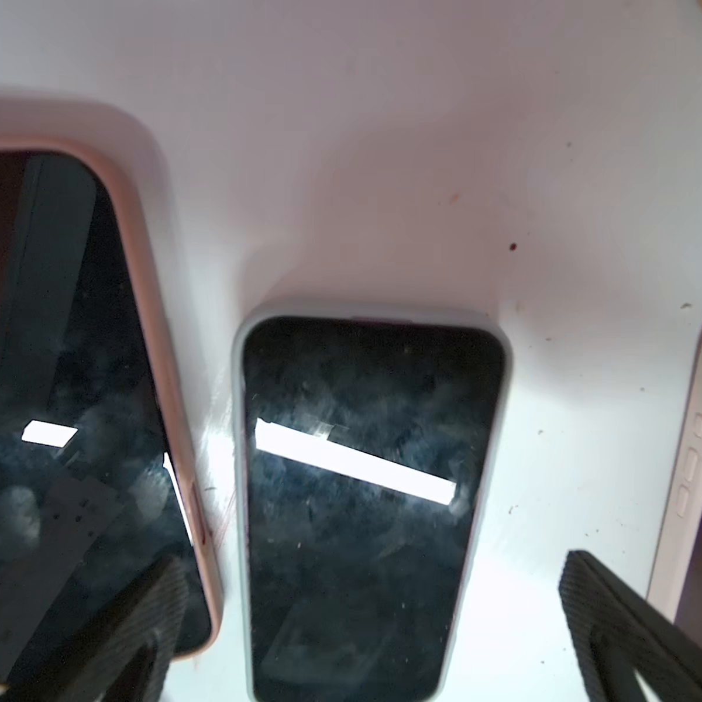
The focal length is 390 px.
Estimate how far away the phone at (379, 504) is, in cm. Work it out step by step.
Physical size ~ 7.6 cm
Edges: (242, 504), (477, 504)
Apparent size = 477 - 242 = 235 px
Depth = focal length * physical size / apparent size = 390 * 7.6 / 235 = 12.6 cm
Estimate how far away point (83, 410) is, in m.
0.103
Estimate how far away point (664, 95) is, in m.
0.103
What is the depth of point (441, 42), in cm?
9.5
